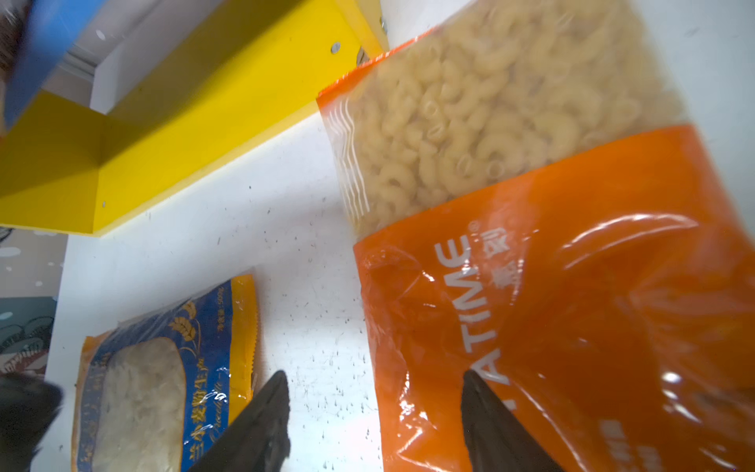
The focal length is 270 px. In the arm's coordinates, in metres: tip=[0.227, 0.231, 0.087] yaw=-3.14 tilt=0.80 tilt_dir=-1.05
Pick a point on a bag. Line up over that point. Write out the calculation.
Bag: at (559, 274)
Spot straight below the gripper: (417, 358)
Gap right in the picture ≈ 0.064 m
Gap up in the picture ≈ 0.038 m
Picture right, in the arm's axes = (cos(yaw), sin(yaw)) = (cos(-3.14), sin(-3.14)) = (-1.000, -0.002)
Picture up, in the arm's axes = (-sin(yaw), cos(yaw)) = (0.002, -1.000)
Move = gap right * picture right + gap up * picture up = 0.064 * (-1.000, -0.002) + 0.038 * (0.002, -1.000) = (-0.064, -0.038) m
New position = tip + move = (0.227, 0.231) + (-0.064, -0.038) = (0.163, 0.193) m
Length of the move = sqrt((-0.064)^2 + (-0.038)^2) = 0.074 m
Lined up already (within 0.02 m)? 0.074 >= 0.02, so no
